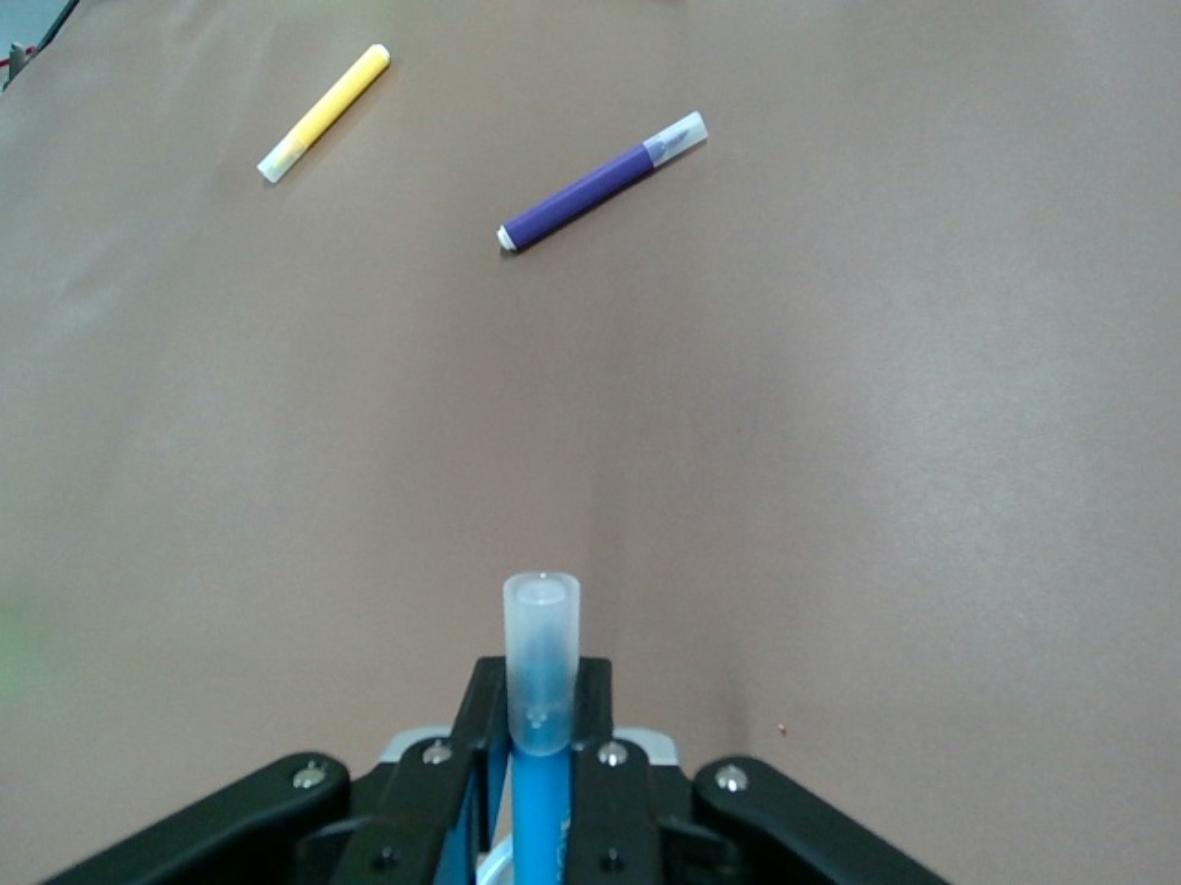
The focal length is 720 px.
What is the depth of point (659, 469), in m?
0.328
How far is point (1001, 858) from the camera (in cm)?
23.3
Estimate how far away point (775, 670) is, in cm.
27.8
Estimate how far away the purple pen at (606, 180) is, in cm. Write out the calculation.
Real span ≈ 13.3 cm
Edges: (500, 244), (703, 123)
Span in pixels = √((703 - 500)² + (244 - 123)²) = 236 px
Depth = focal length × real span / span in pixels = 720 × 13.3 / 236 = 40.6 cm
